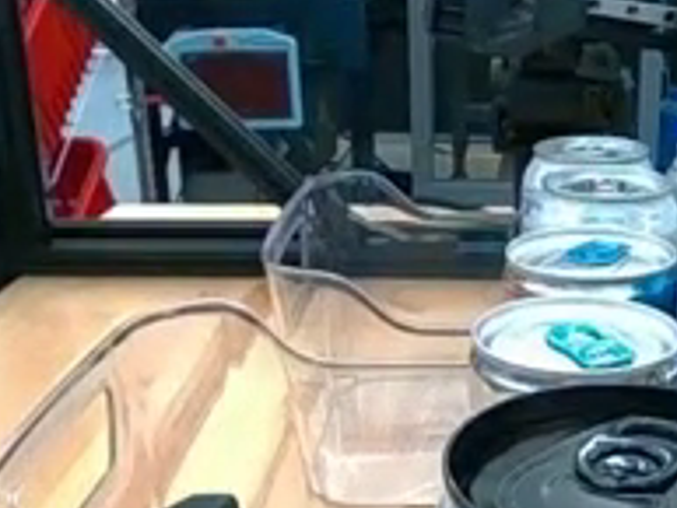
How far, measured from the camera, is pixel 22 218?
816 millimetres

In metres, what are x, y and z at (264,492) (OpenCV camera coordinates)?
(-0.029, 0.101, 0.483)

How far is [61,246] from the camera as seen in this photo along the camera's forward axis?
82.5 cm

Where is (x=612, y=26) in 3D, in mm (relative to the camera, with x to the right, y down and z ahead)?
(128, -105, 522)

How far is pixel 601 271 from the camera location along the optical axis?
32.5cm

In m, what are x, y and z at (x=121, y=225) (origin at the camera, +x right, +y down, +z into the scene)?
(-0.150, -0.018, 0.844)

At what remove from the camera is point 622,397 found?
18.4 cm

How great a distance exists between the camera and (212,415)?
56.1cm

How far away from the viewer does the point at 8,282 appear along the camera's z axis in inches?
32.24

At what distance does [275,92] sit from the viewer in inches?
135.21

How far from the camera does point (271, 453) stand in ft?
1.690

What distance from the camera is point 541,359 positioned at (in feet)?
0.869
